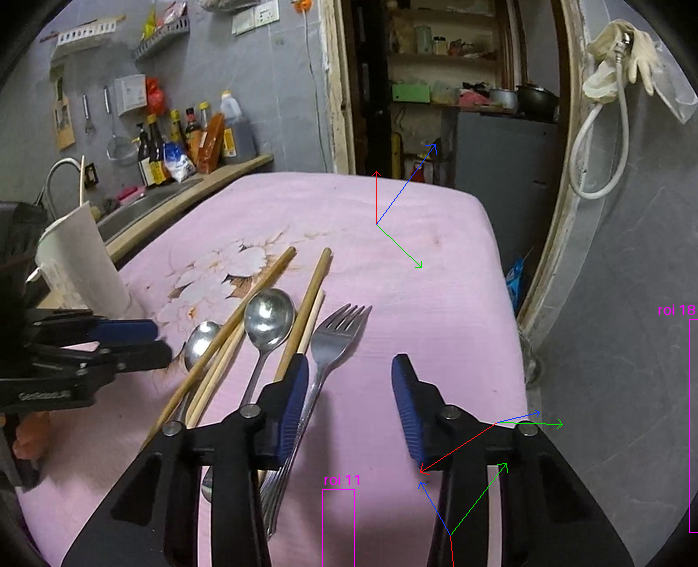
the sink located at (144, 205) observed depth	69.0 cm.
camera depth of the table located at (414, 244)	26.0 cm.
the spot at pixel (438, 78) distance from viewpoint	135.2 cm.
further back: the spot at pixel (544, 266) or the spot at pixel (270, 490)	The spot at pixel (544, 266).
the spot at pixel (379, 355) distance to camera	16.3 cm.
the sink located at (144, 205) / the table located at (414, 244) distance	90.5 cm.
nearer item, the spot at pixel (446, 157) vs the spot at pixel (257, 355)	The spot at pixel (257, 355).
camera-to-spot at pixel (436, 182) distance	149.5 cm.
